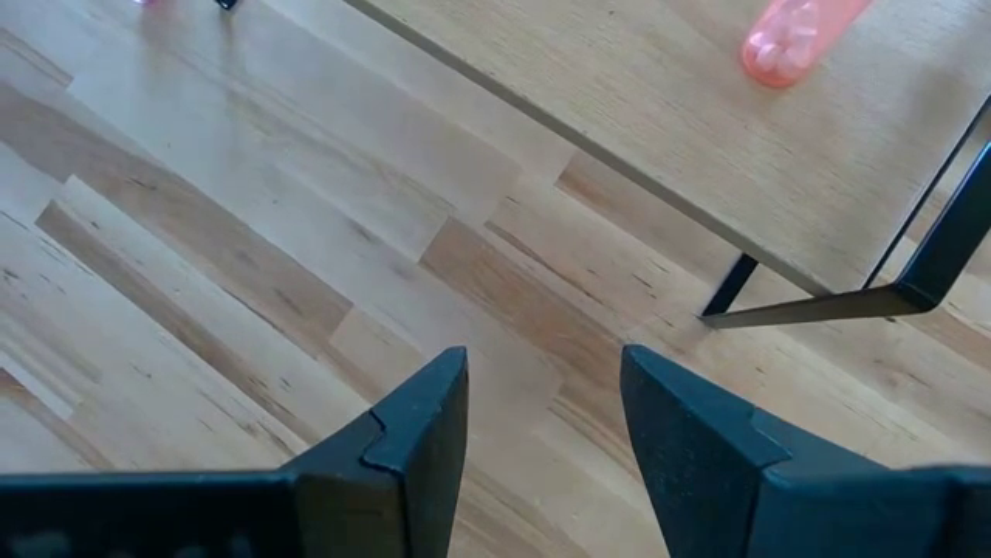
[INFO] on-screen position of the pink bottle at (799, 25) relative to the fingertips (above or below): above
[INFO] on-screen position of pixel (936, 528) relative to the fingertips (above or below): below
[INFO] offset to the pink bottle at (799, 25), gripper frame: 8.1 cm right, 7.5 cm up, 7.7 cm forward
